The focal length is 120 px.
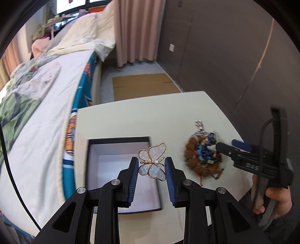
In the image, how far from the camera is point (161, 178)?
13.0 centimetres

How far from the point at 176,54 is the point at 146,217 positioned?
1380mm

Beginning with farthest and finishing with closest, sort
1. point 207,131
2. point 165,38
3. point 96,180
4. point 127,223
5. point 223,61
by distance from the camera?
point 165,38
point 223,61
point 207,131
point 96,180
point 127,223

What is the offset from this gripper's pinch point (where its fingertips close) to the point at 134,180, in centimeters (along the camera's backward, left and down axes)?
(4.5, 1.3, 0.5)

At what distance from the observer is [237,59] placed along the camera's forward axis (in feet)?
1.479

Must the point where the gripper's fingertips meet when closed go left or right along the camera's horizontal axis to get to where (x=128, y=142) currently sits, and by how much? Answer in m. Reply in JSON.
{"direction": "left", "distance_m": 0.038}

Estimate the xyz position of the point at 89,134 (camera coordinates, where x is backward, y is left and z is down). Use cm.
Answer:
(-24.2, 14.3, 0.9)

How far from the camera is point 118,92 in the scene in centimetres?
105.6

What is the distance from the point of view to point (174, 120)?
29.4 centimetres

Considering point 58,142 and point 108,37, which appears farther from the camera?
point 108,37

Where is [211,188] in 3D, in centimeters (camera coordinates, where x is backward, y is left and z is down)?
(-19.3, -12.5, 12.0)

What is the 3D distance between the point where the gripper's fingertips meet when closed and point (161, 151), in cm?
1.8

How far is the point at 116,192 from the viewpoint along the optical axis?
0.068 meters

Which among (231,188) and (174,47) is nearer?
(231,188)

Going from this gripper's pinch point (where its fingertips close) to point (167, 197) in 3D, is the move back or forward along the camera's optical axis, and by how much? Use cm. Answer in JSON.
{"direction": "forward", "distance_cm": 5.1}

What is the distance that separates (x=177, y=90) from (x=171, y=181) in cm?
119.8

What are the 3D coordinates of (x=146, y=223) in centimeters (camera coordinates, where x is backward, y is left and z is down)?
(-14.8, 0.8, 15.8)

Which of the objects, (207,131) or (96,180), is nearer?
(96,180)

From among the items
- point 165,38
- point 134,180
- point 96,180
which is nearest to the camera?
point 134,180

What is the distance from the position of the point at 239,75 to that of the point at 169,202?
2.459ft

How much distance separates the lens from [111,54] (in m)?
1.227

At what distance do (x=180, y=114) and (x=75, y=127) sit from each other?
0.281 metres

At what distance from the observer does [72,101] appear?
0.303 meters

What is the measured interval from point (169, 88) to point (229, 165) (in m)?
1.078

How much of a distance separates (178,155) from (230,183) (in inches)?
5.70

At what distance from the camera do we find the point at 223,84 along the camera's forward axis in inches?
25.25

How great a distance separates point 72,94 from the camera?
12.85 inches
